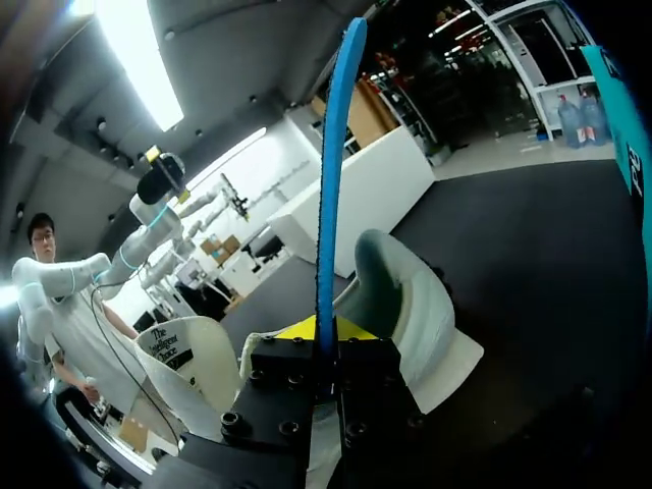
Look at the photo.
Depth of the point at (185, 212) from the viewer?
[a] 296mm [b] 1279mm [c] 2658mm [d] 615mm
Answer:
[b]
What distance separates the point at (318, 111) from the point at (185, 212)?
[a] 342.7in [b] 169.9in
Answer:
[b]
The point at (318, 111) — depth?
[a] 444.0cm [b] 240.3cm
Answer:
[a]
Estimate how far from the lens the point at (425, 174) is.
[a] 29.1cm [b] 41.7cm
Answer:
[b]
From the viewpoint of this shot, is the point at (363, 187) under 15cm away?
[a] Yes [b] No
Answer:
[b]
